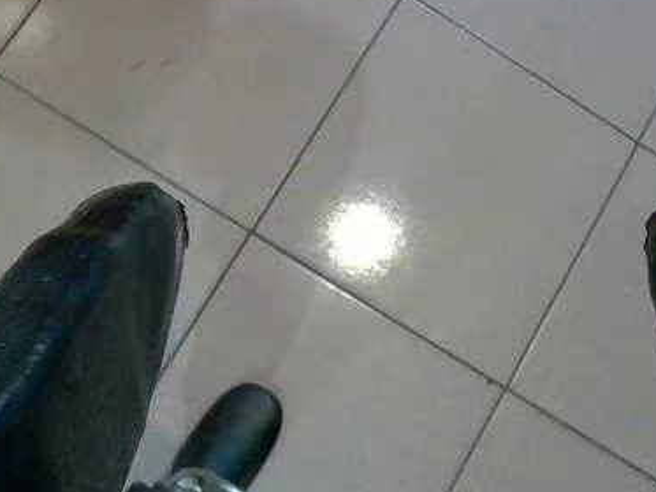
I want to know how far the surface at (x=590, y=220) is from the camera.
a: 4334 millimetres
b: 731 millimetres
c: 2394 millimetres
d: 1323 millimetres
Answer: b
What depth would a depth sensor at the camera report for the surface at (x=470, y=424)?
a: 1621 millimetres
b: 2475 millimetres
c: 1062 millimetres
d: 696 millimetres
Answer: d
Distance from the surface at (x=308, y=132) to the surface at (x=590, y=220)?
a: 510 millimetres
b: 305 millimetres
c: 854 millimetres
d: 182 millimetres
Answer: b
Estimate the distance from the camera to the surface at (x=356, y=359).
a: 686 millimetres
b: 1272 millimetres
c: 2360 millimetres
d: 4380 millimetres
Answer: a
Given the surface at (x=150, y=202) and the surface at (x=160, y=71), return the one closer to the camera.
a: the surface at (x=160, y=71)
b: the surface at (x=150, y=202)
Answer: b
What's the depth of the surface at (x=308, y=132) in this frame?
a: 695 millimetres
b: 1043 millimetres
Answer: a
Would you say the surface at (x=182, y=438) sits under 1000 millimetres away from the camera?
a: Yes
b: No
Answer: a
